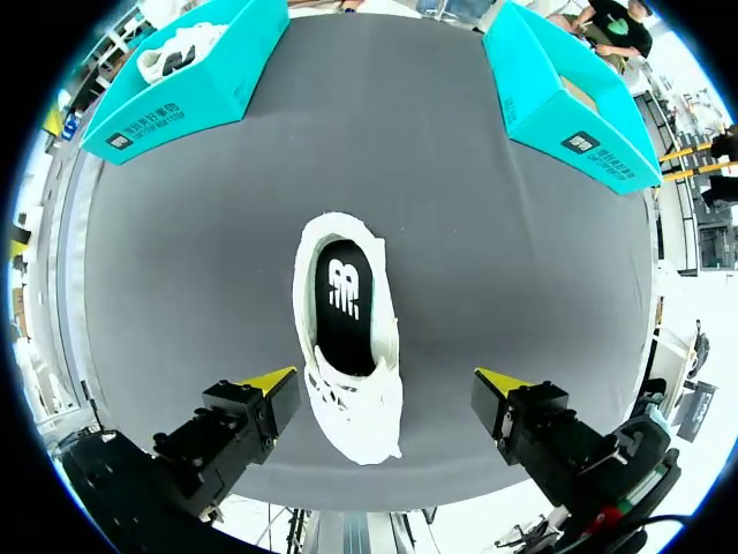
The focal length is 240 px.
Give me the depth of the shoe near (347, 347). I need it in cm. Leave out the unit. 24.3
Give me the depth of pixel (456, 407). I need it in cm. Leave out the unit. 30.2
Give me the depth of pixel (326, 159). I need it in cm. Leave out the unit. 26.7
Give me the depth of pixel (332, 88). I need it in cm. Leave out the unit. 26.0
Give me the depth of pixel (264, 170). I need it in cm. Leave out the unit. 25.8
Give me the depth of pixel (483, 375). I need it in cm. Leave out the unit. 9.7
